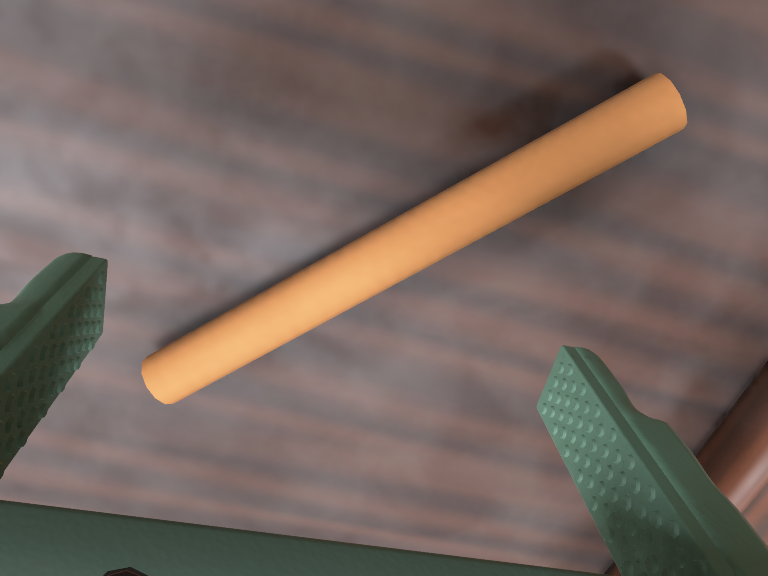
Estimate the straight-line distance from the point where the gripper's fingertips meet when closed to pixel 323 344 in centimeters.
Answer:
8.6

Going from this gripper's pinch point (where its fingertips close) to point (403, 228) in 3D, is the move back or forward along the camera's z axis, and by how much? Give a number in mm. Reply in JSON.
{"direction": "forward", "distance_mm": 50}

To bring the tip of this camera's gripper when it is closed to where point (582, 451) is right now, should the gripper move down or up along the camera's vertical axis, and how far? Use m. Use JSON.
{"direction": "down", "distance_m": 0.024}

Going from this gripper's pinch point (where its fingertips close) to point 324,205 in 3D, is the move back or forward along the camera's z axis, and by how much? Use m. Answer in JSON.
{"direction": "forward", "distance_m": 0.062}

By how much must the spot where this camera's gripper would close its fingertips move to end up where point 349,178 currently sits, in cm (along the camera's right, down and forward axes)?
(-0.1, -5.0, 5.8)

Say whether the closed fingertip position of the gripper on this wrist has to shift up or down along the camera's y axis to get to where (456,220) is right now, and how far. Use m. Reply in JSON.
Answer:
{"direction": "up", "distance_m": 0.034}

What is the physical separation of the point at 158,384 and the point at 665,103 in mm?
191

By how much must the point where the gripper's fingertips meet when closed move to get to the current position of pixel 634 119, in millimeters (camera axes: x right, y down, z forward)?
(88, -64, 36)

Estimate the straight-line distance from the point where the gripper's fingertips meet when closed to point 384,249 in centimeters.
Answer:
5.7

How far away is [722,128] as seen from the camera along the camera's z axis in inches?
8.27

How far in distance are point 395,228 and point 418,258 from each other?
0.013m

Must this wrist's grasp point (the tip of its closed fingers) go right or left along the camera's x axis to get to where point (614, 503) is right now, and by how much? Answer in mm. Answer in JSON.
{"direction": "right", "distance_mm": 57}

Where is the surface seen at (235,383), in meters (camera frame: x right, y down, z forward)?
(-0.058, 0.038, 0.241)

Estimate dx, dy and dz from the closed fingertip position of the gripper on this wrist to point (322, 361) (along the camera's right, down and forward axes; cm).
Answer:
(-1.3, 1.6, 8.7)

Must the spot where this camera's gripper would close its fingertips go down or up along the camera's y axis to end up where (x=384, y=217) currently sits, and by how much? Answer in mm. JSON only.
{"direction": "up", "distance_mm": 37}

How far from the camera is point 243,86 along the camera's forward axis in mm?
196

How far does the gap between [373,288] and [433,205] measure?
0.034 m

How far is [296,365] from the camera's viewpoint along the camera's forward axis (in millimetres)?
239

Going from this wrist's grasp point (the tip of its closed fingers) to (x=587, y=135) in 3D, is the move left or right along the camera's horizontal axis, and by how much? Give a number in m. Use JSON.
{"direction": "right", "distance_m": 0.074}

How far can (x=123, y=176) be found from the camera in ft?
0.676
